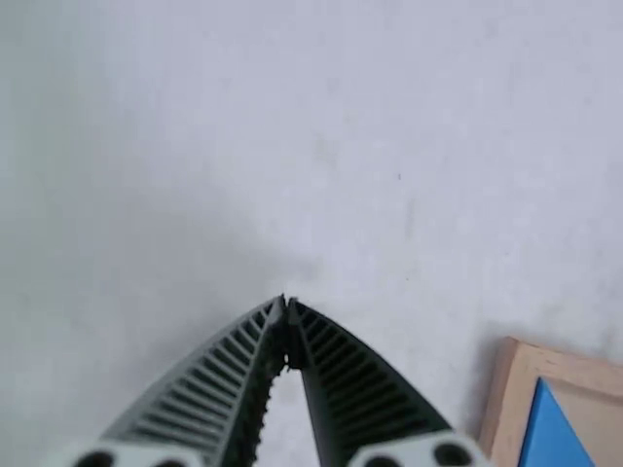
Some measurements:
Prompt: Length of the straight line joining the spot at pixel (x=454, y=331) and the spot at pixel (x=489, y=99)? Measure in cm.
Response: 7.5 cm

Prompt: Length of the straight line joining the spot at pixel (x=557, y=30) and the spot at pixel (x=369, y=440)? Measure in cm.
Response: 13.9 cm

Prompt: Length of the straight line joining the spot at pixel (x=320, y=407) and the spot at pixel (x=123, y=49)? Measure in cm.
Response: 11.8 cm

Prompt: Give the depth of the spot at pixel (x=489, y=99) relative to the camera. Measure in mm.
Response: It's roughly 143 mm from the lens.

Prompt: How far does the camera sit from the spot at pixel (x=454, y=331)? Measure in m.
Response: Somewhere near 0.143 m.

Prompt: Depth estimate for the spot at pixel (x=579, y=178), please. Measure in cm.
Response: It's about 14.5 cm away.

